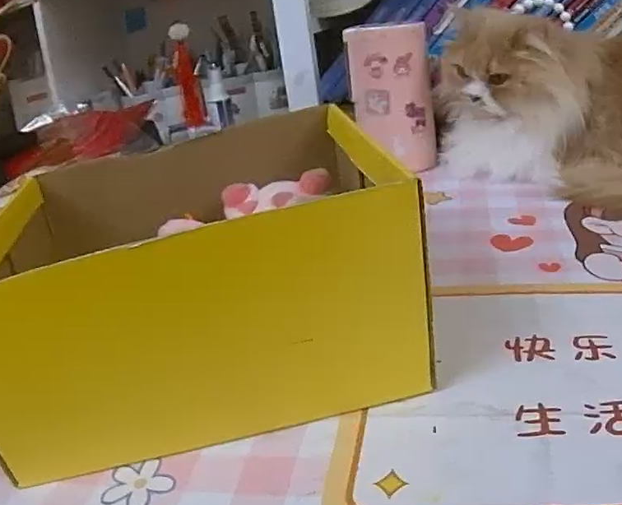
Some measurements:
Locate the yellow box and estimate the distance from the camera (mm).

(x=193, y=356), 280 mm

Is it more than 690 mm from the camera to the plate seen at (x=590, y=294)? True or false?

I'd need a view that shows the plate, and this one doesn't.

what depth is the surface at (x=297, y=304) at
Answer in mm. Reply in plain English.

The depth is 278 mm.

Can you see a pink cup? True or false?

true

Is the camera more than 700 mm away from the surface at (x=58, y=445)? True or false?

false

